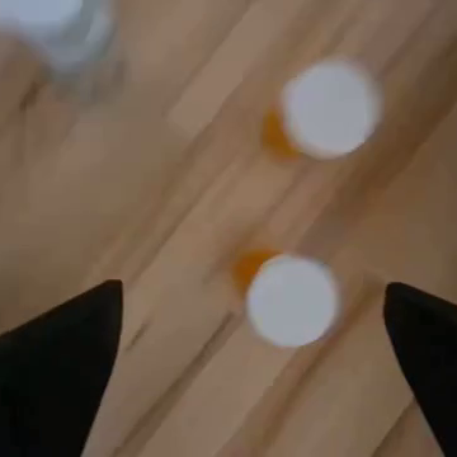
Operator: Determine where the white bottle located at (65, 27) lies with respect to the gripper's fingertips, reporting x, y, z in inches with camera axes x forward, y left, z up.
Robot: [2.0, 2.9, 3.9]
